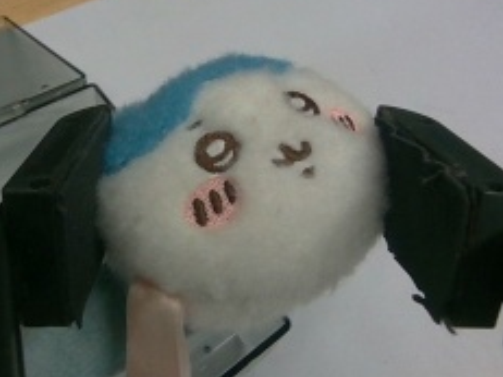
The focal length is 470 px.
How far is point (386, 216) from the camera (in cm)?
8.5
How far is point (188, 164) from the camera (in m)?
0.074
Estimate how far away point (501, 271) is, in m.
0.069
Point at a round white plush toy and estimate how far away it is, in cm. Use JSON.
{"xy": [240, 186], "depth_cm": 7.2}
